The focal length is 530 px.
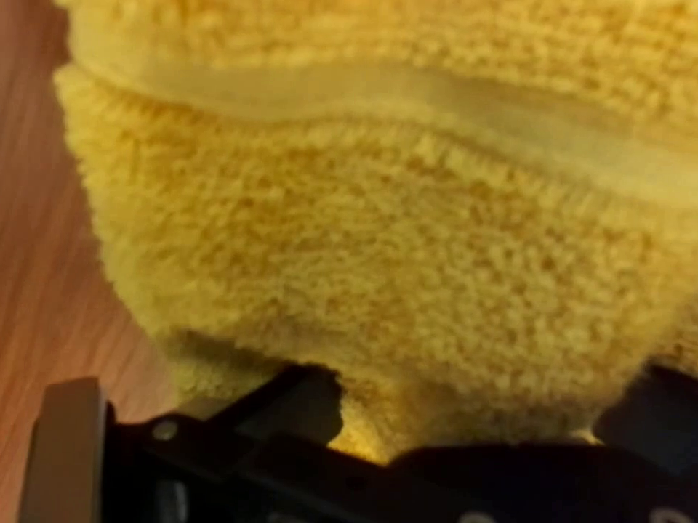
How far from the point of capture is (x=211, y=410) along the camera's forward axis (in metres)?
0.11

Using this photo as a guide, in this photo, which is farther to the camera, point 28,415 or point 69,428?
point 28,415

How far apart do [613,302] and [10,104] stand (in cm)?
12.7

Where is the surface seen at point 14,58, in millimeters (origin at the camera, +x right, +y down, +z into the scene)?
(-68, -41, 109)

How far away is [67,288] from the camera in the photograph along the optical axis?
0.14 metres

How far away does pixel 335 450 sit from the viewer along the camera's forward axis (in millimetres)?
85

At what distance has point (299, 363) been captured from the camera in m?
0.12

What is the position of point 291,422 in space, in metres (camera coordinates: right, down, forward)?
(-0.010, 0.028, 0.092)

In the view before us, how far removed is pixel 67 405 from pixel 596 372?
0.328 feet

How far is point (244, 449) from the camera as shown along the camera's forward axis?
92mm

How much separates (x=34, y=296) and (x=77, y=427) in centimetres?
6.4

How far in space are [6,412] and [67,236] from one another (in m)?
0.08

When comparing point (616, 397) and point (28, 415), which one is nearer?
point (616, 397)

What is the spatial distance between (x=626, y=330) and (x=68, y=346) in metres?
0.14

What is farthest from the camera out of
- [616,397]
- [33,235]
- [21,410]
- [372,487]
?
[21,410]

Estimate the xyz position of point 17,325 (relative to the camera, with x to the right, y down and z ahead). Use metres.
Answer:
(-0.092, 0.018, 0.150)

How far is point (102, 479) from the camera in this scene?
0.09 m

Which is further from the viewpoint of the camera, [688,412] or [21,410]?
[21,410]

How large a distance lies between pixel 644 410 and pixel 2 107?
0.15 m

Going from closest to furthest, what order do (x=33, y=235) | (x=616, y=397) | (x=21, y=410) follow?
(x=616, y=397) < (x=33, y=235) < (x=21, y=410)

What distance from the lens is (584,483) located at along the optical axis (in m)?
0.09

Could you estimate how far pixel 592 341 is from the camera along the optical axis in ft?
0.32

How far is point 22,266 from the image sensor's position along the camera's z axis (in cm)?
13.9
